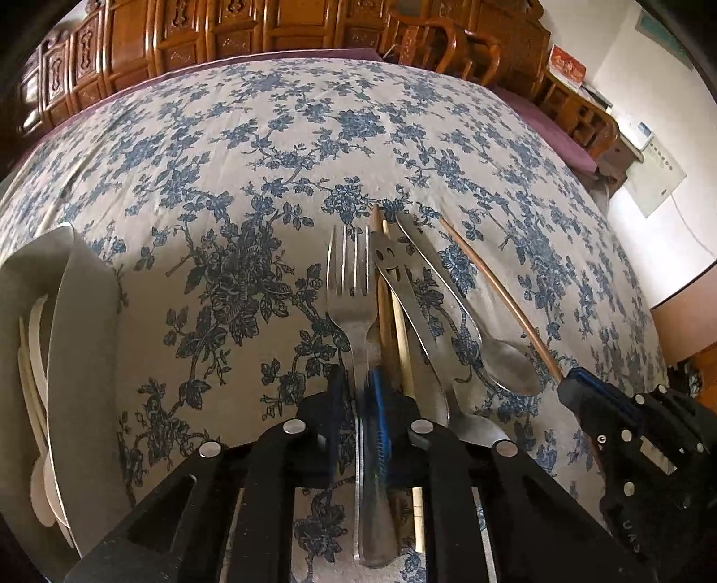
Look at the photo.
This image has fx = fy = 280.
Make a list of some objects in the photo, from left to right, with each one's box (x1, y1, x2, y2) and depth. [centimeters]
1. silver metal spoon: [371, 231, 509, 448], 12.6 cm
2. wooden chopstick: [371, 205, 401, 390], 13.7 cm
3. silver metal spoon: [397, 215, 542, 396], 14.4 cm
4. purple seat cushion: [490, 86, 597, 175], 69.4 cm

